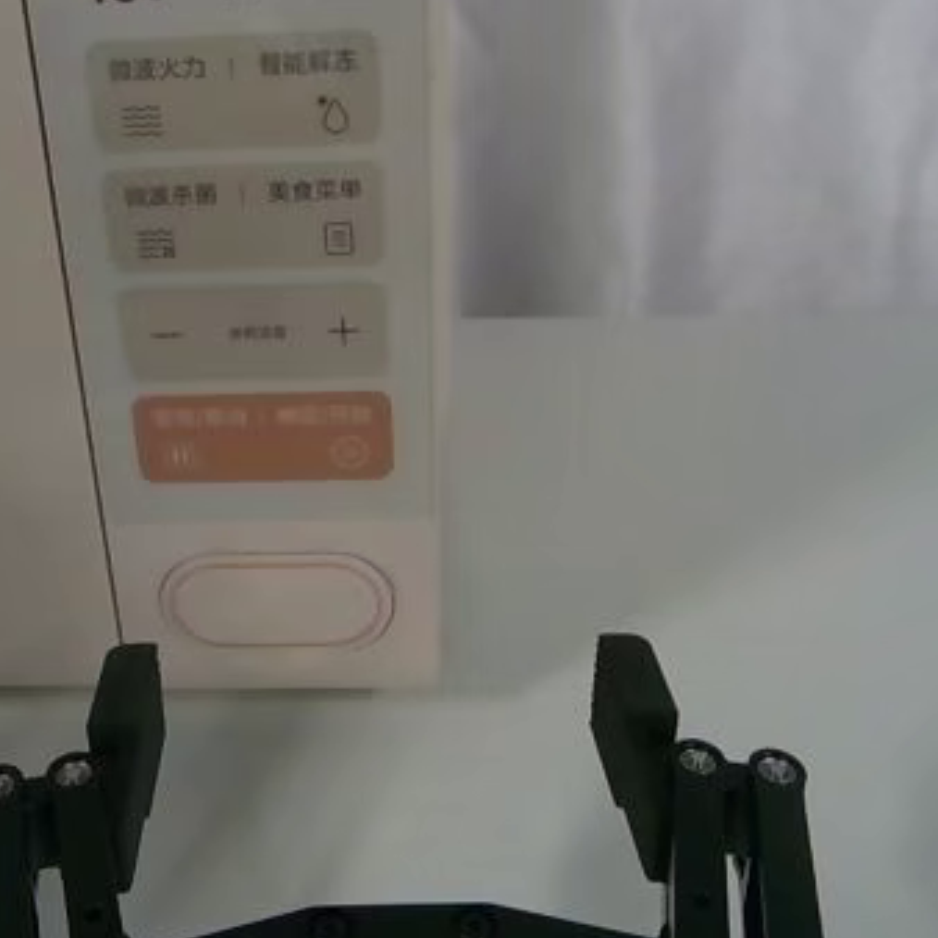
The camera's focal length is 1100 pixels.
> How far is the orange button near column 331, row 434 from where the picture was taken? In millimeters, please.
249 mm.
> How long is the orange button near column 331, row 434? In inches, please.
2.3 in.
